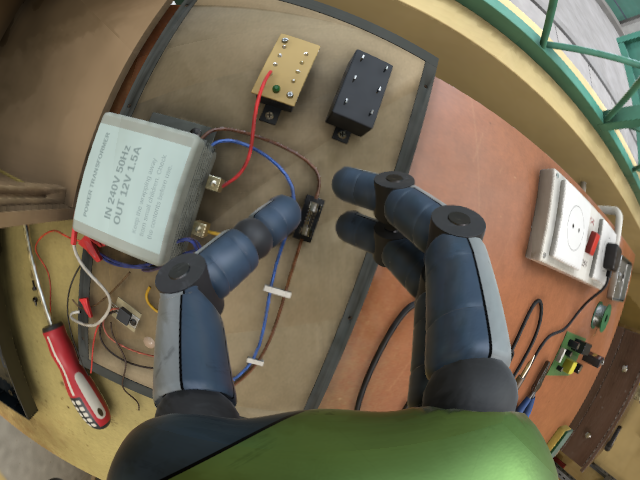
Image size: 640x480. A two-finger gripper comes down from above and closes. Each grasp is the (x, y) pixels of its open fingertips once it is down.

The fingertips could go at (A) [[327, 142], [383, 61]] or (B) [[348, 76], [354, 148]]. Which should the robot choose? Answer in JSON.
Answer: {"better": "A", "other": "finger_hits_object"}

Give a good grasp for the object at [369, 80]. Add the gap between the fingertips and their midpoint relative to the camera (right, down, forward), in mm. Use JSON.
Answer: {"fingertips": [[320, 85], [388, 115]], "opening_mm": 49, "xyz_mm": [23, -90, 157]}

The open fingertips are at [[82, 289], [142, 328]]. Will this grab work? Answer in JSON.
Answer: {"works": true}

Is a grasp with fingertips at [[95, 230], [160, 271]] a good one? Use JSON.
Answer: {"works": false, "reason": "blocked"}

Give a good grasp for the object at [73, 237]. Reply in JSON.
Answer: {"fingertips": [[99, 292], [127, 315]]}

